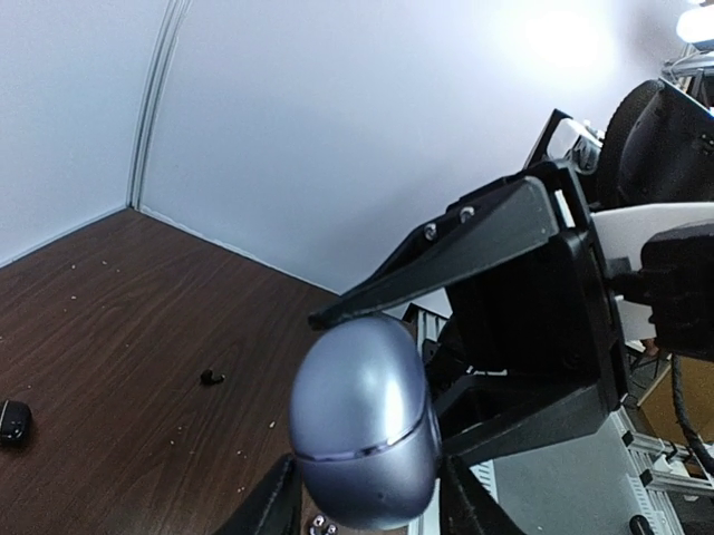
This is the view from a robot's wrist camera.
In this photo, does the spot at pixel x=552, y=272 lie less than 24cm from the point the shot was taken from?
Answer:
Yes.
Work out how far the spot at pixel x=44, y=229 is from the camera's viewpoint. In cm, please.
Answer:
About 51.6cm.
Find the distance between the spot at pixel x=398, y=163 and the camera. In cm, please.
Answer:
About 69.3cm.
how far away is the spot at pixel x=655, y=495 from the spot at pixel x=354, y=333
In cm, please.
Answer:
About 80.8cm.
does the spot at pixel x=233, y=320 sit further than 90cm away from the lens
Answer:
No.
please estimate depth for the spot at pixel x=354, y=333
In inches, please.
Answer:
About 3.3in.
